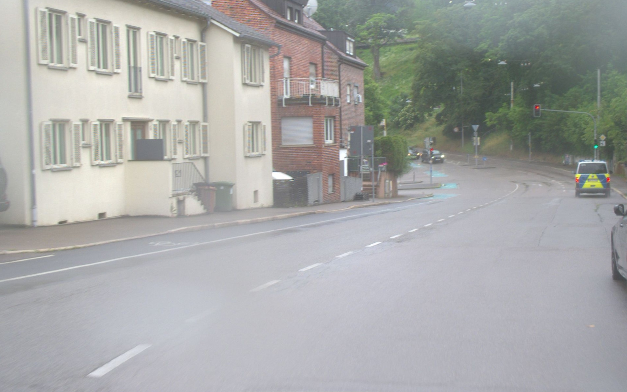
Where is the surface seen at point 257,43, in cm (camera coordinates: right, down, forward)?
(-200, -546, 4151)

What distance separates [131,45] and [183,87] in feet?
14.7

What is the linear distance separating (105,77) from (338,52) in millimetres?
35615

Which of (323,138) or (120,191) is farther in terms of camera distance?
(323,138)

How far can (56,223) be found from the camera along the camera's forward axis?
27946 mm

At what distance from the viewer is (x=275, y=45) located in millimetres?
44470

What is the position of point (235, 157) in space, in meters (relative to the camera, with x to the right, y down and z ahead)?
(-2.76, -1.23, 40.63)

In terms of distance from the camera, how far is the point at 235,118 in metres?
40.5

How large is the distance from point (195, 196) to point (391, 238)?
12.2 metres

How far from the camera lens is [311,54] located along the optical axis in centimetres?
5566

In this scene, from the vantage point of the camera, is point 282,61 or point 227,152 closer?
point 227,152

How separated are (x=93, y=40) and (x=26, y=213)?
5823 millimetres

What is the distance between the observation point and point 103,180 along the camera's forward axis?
31.3 meters

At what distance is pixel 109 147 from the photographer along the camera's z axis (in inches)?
1246

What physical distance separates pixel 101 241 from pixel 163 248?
225 cm

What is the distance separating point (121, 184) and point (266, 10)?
66.7 feet

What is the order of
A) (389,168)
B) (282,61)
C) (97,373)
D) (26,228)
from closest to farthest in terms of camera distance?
(97,373)
(26,228)
(282,61)
(389,168)

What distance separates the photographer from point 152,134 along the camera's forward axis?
115 feet

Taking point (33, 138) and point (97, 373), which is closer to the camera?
point (97, 373)

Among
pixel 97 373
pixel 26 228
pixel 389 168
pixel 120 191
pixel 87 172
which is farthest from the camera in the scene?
pixel 389 168

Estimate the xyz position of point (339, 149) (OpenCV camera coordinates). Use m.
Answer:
(1.29, -2.00, 52.51)

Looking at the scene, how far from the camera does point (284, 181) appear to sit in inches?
1781

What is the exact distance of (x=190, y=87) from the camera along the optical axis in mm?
38339
